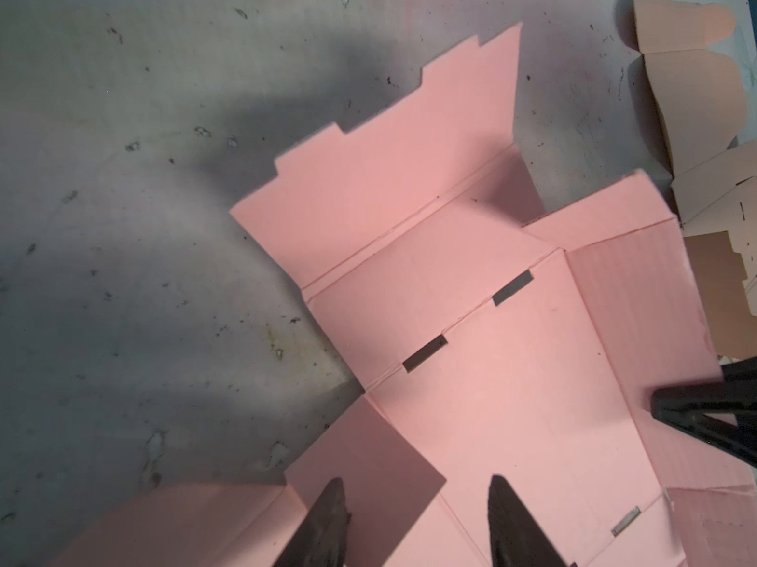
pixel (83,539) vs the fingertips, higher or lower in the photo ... lower
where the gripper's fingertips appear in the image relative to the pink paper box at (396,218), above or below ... below
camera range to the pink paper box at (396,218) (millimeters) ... 120
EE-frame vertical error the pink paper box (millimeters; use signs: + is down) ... -60
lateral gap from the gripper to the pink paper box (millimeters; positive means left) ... 5
